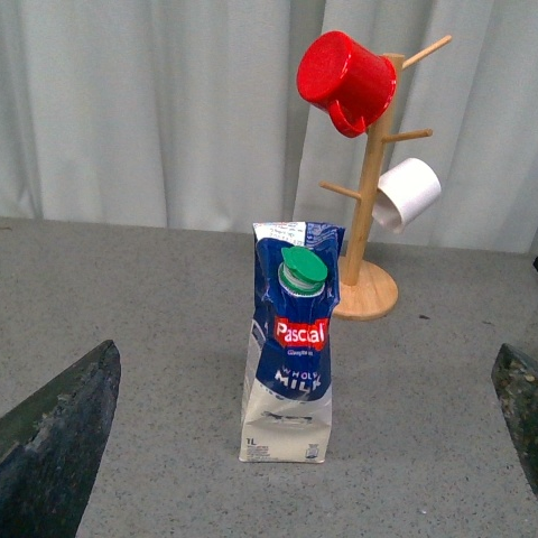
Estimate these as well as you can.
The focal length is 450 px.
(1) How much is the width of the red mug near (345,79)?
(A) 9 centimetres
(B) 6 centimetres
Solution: (A)
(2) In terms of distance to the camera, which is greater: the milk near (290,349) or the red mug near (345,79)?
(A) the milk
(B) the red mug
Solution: (B)
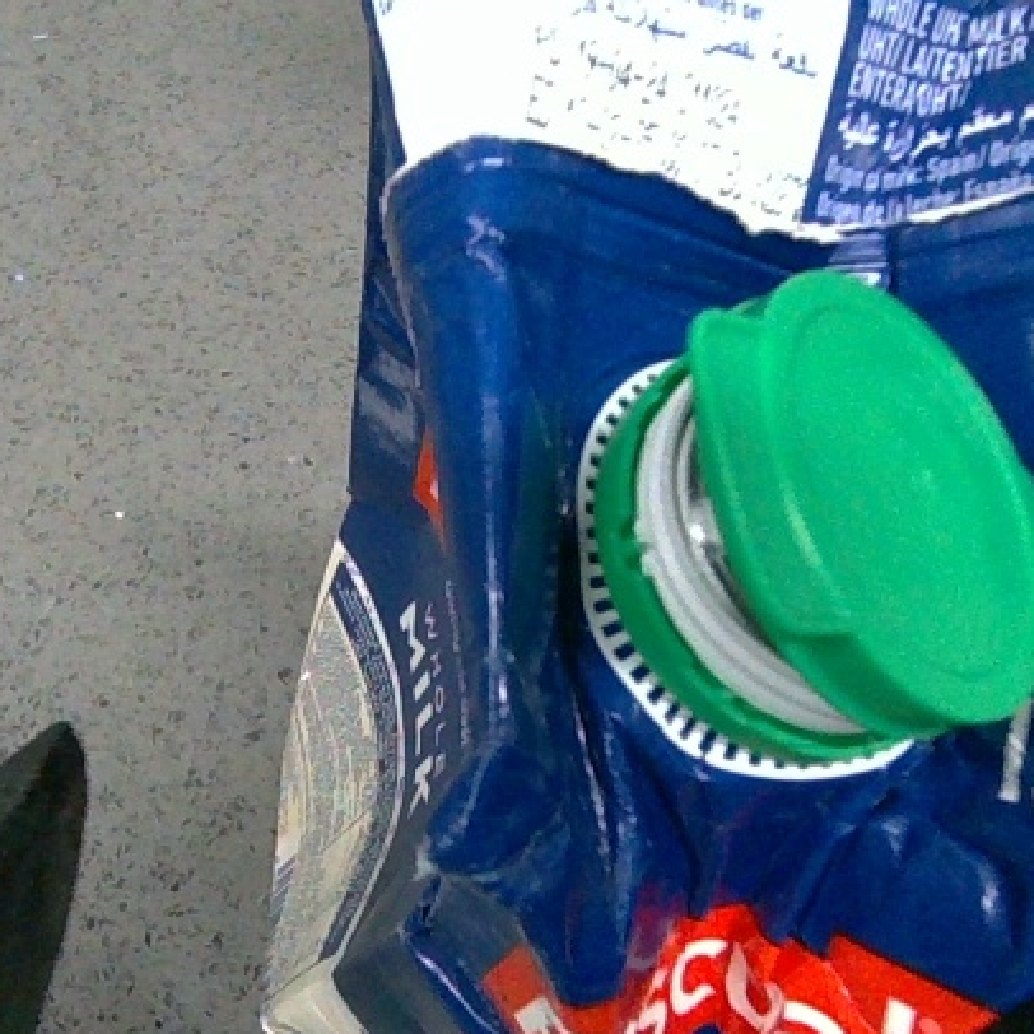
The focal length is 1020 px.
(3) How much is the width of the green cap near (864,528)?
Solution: 3 centimetres
